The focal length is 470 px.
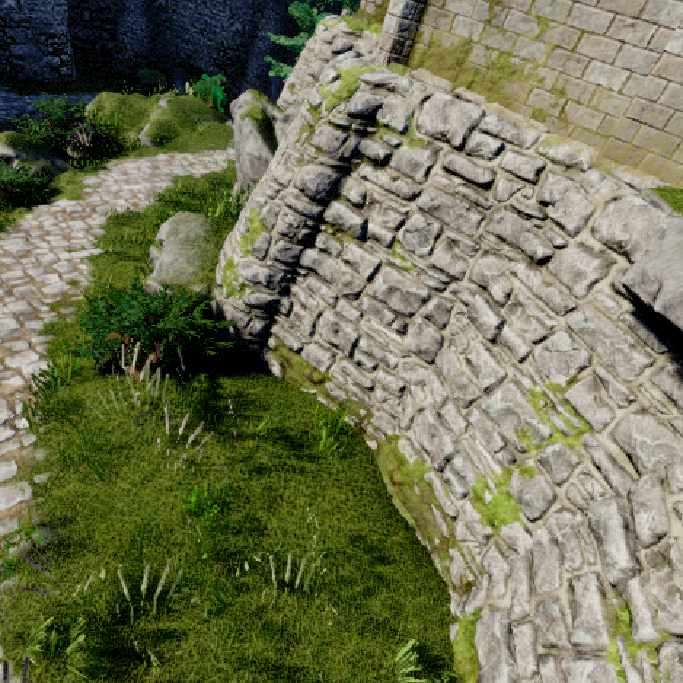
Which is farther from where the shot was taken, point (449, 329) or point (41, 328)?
point (41, 328)

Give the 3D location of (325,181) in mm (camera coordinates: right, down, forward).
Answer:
(-229, -2137, 6106)

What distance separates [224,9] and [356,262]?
27703mm

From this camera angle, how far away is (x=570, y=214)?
4.74 metres

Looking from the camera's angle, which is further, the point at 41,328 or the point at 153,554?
the point at 41,328

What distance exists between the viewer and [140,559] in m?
4.73

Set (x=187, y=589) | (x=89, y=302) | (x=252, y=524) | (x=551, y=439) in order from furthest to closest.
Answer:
(x=89, y=302) → (x=252, y=524) → (x=551, y=439) → (x=187, y=589)

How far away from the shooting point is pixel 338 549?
217 inches

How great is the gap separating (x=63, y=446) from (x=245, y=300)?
3175mm

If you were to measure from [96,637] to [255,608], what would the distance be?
1.47 m

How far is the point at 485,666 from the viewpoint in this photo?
4597 millimetres

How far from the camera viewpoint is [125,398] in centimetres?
611

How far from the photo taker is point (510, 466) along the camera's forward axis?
5106 millimetres

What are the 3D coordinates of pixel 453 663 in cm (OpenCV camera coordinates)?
(111, 324, 497)

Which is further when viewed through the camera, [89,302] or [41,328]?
[89,302]

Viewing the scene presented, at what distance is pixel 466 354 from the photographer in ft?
18.8

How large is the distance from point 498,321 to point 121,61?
31.5 metres

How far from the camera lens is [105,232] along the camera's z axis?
10.2 meters

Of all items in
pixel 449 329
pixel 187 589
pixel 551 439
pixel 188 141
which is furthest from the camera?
pixel 188 141

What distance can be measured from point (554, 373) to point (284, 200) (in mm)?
4012

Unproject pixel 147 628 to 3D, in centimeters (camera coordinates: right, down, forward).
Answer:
(-182, 267, 433)

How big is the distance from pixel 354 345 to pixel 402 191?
2190 millimetres

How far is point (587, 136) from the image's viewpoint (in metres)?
4.90
